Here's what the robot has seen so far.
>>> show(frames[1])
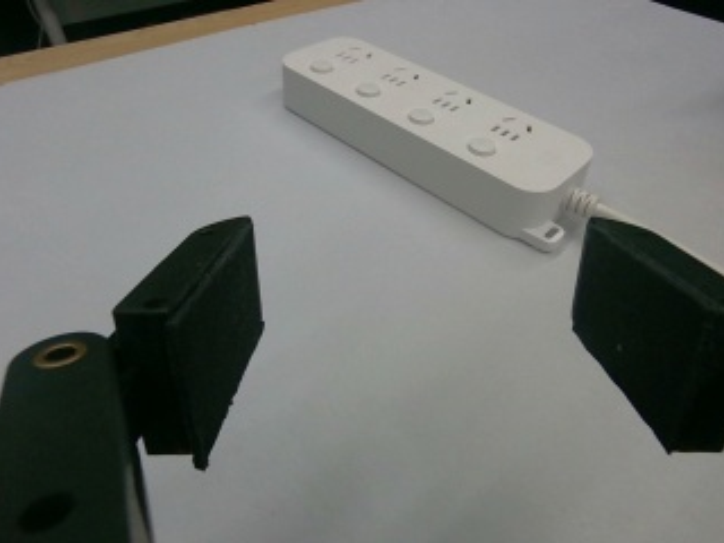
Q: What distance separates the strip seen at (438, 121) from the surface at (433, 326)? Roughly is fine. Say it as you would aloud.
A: Thirteen centimetres.
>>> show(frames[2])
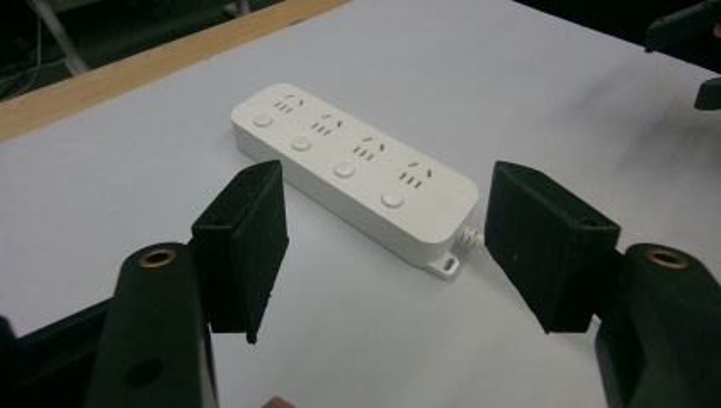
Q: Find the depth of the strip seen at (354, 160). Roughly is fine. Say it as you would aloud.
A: Twenty-seven centimetres.
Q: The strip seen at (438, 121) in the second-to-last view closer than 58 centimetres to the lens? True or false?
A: True.
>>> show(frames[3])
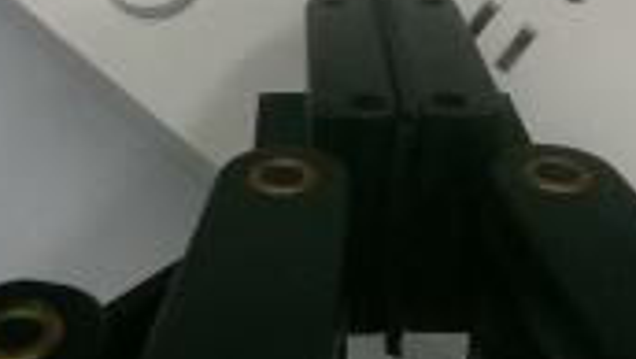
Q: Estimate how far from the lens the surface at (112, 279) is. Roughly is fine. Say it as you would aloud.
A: Fourteen centimetres.
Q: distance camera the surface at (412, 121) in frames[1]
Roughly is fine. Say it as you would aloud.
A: Twenty-seven centimetres.
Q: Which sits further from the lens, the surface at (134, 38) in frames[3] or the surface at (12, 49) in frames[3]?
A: The surface at (12, 49) in frames[3].
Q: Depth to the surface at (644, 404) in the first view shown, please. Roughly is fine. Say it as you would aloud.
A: Nine centimetres.
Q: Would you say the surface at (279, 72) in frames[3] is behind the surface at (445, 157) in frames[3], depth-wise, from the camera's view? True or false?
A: True.
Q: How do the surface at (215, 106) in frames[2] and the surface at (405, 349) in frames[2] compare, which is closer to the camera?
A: The surface at (405, 349) in frames[2].
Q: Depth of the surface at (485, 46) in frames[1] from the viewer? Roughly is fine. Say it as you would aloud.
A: Forty-two centimetres.
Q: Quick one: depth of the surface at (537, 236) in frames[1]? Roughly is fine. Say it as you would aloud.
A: Twenty-four centimetres.
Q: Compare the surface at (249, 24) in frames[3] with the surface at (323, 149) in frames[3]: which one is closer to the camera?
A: The surface at (323, 149) in frames[3].
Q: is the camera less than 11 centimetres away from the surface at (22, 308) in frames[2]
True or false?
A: False.
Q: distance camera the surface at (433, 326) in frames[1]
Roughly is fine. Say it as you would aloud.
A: Twenty-one centimetres.
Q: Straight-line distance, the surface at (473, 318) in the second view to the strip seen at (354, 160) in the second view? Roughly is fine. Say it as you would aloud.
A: Thirteen centimetres.
